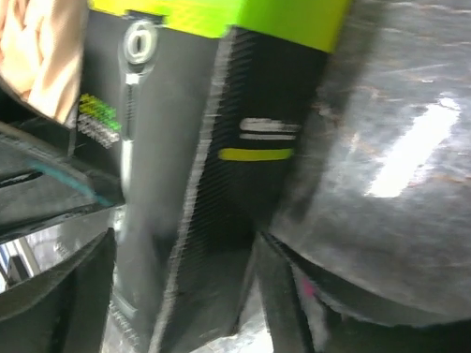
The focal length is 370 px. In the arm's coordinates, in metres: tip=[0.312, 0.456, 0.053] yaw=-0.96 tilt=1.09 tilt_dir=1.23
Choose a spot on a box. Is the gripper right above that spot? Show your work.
Box: at (205, 56)
Going straight down, the gripper lands at: (185, 240)
Offset right in the picture ≈ 0.029 m
Offset up in the picture ≈ 0.063 m
Picture right, in the arm's axes = (cos(yaw), sin(yaw)) = (cos(-0.96), sin(-0.96)) = (0.574, -0.819)
Picture up, in the arm's axes = (-sin(yaw), cos(yaw)) = (0.819, 0.574)
Move = offset right × picture right + offset up × picture up = 0.029 × (0.574, -0.819) + 0.063 × (0.819, 0.574) = (0.068, 0.012) m
New position = tip + move = (0.312, 0.456) + (0.068, 0.012) = (0.380, 0.468) m
Length of the move = √(0.068² + 0.012²) = 0.069 m
Lined up (within 0.02 m)? 0.069 ≥ 0.02, so no
